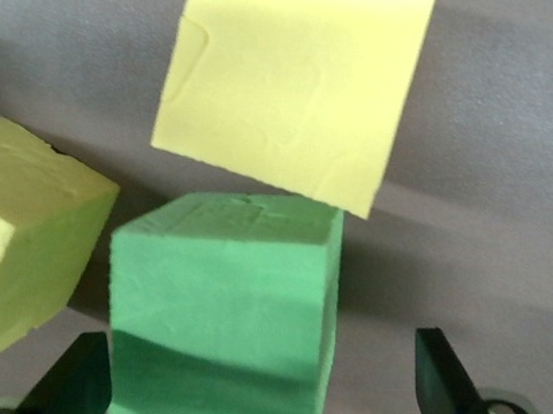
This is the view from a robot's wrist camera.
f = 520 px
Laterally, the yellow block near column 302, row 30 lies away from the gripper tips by 0.012 metres to the right.
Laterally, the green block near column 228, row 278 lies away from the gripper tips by 0.008 metres to the left.
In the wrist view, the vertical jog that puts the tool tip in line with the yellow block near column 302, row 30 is 0.092 metres up.
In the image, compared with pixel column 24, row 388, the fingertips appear higher.
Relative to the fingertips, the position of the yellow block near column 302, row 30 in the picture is higher.
